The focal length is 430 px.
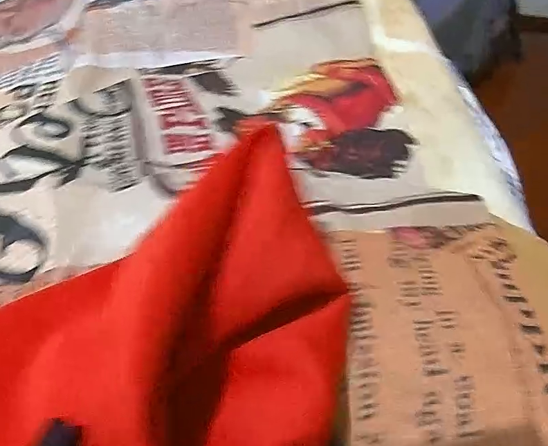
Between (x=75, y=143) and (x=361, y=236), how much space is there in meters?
0.206

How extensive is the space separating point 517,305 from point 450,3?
3.651 feet

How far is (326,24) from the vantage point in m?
0.439

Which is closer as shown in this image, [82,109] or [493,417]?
[493,417]

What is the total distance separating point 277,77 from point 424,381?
327 millimetres

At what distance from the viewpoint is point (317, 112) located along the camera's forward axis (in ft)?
1.121

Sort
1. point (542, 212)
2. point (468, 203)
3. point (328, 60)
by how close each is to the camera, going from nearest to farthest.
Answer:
point (468, 203) < point (328, 60) < point (542, 212)

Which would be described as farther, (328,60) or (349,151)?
(328,60)

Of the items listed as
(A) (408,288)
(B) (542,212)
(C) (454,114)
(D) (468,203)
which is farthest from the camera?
(B) (542,212)

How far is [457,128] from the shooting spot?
336mm

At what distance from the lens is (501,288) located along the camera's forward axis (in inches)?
6.04

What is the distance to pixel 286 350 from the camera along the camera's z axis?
0.351 feet

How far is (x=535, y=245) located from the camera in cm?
19.2

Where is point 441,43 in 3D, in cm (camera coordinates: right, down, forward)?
(46.7, -50.2, 102.6)

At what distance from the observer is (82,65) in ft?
1.330

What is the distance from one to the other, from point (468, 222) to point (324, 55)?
28.0 centimetres

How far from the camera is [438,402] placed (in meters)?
0.117

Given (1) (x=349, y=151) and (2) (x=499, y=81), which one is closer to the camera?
(1) (x=349, y=151)

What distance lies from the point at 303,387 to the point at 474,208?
149 millimetres

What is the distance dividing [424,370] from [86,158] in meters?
0.236

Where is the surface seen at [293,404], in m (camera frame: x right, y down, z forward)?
(0.006, 0.043, 0.096)

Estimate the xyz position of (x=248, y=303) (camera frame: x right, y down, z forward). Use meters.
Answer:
(-0.007, 0.021, 0.111)

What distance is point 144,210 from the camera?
18.4 centimetres
